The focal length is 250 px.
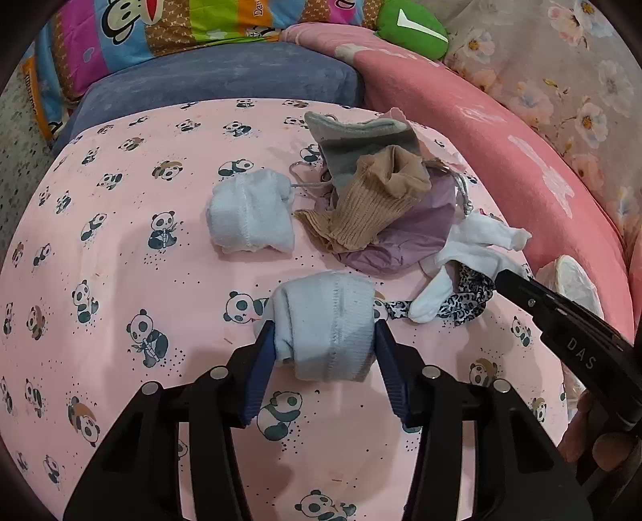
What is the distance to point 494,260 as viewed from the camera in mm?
152

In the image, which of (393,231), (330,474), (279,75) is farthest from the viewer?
(279,75)

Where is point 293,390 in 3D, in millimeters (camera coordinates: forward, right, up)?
(128, -19, -74)

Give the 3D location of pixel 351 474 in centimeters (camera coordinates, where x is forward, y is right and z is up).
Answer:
(10.6, 1.5, -12.7)

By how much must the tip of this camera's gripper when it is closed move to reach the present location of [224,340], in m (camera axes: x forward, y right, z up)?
(0.003, -0.061, -0.011)

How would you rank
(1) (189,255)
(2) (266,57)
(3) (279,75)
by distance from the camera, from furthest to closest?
(2) (266,57) → (3) (279,75) → (1) (189,255)

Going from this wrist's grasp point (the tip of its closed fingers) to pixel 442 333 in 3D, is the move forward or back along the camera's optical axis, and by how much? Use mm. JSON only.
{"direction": "forward", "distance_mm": 35}

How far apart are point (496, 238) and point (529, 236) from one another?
1.23 inches

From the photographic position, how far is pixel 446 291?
6.68 inches

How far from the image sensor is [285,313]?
0.114 m

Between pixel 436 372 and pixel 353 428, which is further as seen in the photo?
pixel 353 428

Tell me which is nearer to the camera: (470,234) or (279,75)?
(470,234)

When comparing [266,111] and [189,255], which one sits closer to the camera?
[189,255]

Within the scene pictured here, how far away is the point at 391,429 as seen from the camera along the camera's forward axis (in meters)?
0.125

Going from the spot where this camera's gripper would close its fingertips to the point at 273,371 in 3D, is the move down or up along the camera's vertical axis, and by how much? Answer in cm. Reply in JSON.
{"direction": "down", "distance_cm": 2.9}

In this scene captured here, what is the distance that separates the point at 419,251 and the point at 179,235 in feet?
0.576

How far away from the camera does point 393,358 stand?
0.088 metres

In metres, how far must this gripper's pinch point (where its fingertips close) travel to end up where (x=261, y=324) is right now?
0.041

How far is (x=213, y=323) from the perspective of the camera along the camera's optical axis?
13.7cm

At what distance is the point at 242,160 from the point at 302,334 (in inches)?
7.03

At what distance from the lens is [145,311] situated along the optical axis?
12.7cm

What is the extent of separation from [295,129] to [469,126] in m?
0.348

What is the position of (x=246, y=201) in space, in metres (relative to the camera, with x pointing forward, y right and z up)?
(0.138, -0.047, 0.036)

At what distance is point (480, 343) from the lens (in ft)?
0.551

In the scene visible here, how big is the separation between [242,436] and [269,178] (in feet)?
0.506

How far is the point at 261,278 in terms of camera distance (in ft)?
0.520

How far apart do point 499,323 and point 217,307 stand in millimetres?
233
